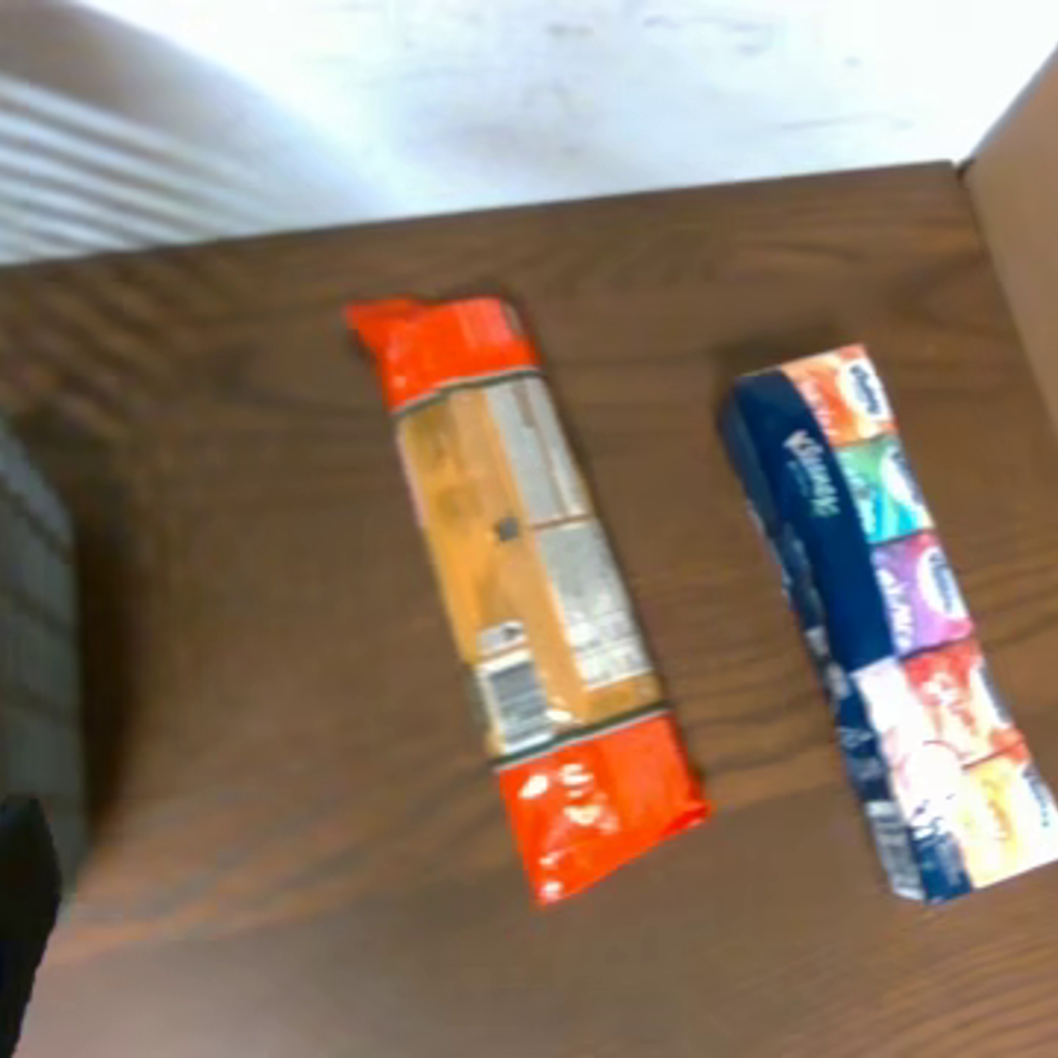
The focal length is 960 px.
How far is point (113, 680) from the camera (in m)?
0.45
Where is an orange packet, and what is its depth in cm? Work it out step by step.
Position in the image: (598, 780)
Endpoints: (437, 302), (624, 863)
Size in pixels = √((624 - 437)² + (863 - 302)²) = 591 px
True size ≈ 29.1 cm
Distance from the camera = focal length × true size / size in pixels = 960 × 29.1 / 591 = 47.3 cm
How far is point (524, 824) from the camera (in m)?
0.44
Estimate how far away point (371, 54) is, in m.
0.42
